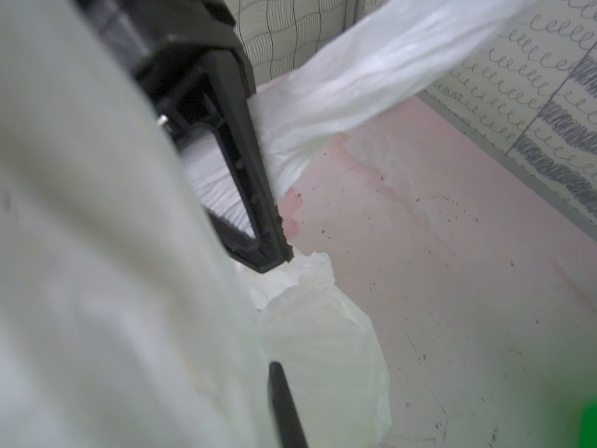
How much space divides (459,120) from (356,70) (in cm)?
52.8

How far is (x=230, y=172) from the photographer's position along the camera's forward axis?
99mm

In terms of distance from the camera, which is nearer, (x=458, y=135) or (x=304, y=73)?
(x=304, y=73)

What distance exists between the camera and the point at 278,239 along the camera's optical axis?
119 millimetres

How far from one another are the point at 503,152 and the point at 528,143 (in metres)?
0.038

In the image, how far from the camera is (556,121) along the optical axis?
427 millimetres

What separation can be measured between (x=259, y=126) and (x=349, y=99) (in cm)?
3.1

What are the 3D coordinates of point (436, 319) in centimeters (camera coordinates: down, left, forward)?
(10.3, -15.6, 36.9)

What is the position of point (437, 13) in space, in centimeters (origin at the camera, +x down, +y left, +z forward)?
(-5.0, -3.5, 7.9)

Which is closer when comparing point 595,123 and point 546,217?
point 595,123

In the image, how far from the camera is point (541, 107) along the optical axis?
0.431 metres

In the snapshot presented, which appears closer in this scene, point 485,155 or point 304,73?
point 304,73

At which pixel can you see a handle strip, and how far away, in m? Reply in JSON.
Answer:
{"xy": [413, 56], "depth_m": 0.084}

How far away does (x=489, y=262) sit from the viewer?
1.323 ft

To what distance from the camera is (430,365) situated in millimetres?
347

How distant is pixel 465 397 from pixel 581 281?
7.77 inches

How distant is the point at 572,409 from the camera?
1.090ft

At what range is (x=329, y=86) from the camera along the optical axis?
9.2 cm
